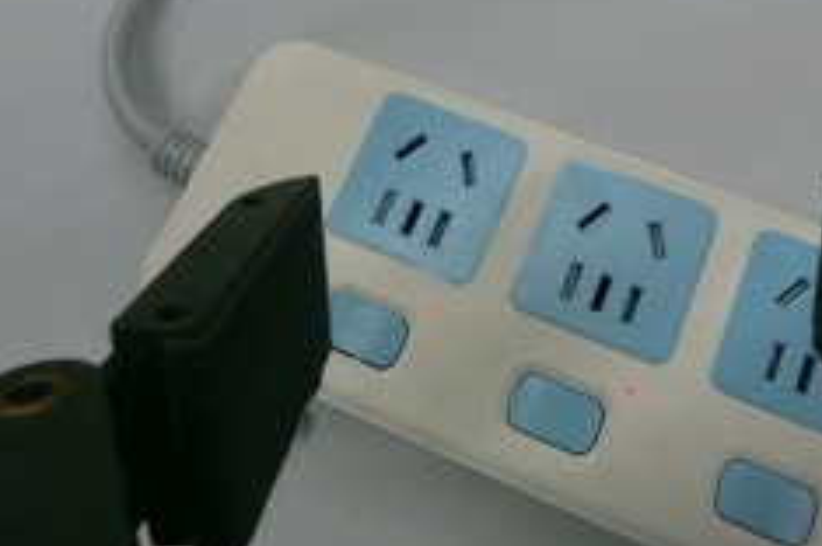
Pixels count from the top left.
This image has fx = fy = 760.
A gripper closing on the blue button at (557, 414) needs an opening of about 1.0 cm.
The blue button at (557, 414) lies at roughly 14.6 cm from the camera.
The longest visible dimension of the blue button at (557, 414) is 1.8 cm.
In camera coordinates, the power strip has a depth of 15.2 cm.
